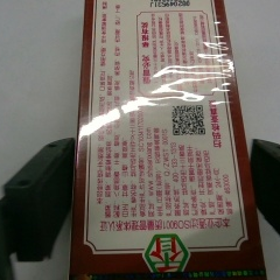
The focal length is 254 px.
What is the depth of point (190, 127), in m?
0.088
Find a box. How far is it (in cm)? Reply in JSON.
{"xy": [162, 145], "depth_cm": 8.6}
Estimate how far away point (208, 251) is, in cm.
7.5
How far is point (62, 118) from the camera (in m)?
0.117
